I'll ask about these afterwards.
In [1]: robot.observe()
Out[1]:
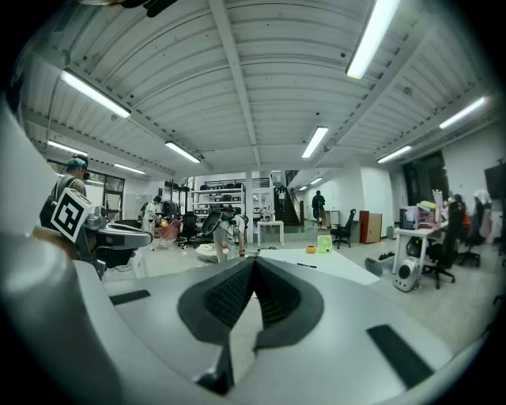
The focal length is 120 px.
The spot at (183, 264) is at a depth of 213cm.
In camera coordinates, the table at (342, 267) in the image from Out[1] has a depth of 63cm.
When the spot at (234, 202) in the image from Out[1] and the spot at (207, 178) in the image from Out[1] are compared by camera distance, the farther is the spot at (207, 178) in the image from Out[1].
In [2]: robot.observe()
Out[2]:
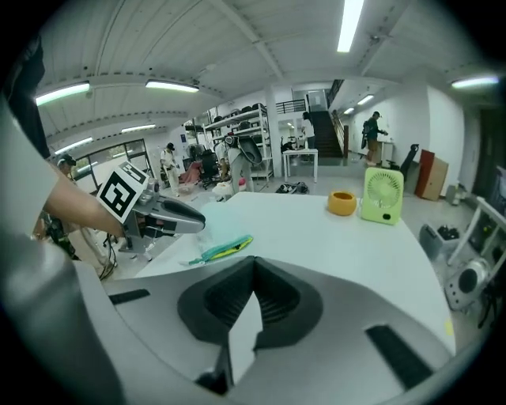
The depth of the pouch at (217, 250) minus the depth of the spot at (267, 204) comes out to -22cm.
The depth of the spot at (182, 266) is 25cm.
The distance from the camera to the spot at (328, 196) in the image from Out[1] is 449cm.
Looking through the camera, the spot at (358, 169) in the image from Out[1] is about 297cm away.
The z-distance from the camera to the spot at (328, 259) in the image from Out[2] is 22cm.
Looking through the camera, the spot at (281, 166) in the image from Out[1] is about 409cm away.
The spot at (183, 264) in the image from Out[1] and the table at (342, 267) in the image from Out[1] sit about 270cm from each other.
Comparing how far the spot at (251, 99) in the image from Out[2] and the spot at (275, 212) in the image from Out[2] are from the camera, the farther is the spot at (251, 99) in the image from Out[2].
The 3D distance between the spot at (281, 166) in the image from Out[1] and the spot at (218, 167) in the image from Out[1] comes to 232cm.
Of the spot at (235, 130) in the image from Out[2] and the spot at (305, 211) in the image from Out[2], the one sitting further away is the spot at (235, 130) in the image from Out[2].
